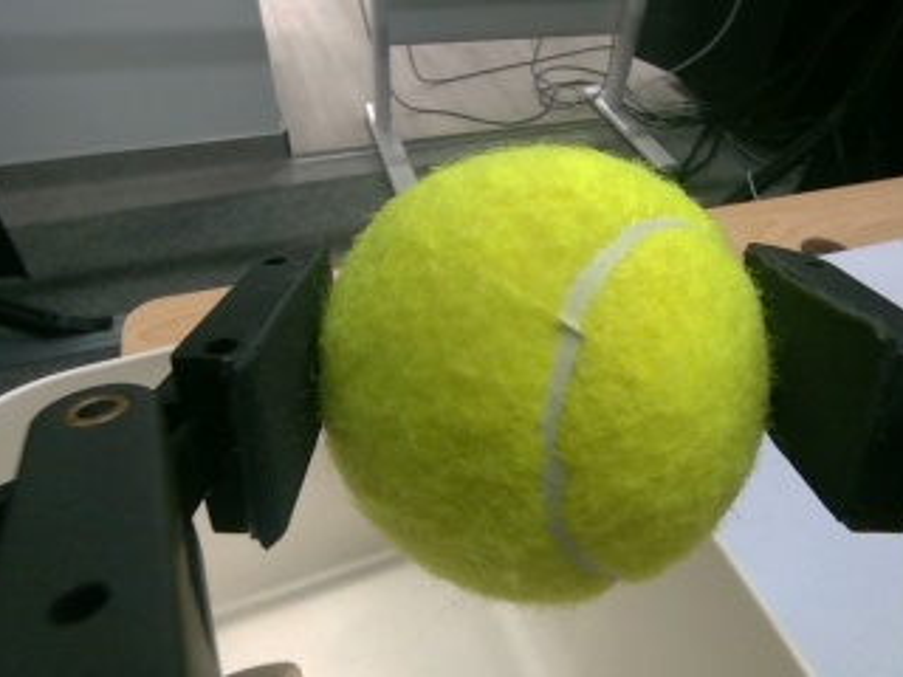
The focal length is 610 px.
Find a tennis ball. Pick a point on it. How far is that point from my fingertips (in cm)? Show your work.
Where the fingertips would meet: at (523, 312), depth ≈ 10.8 cm
Tennis ball: at (543, 339), depth ≈ 7.6 cm
Forward = object depth - fingertip depth = 7.6 - 10.8 = -3.2 cm
Right of the fingertips ≈ 0.1 cm
Down from the fingertips ≈ 0.5 cm
Straight-line distance = √(forward² + right² + down²) = √((-3.2)² + 0.1² + 0.5²) = 3.2 cm
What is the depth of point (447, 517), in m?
0.083
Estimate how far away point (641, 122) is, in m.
2.053
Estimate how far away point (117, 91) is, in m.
1.471
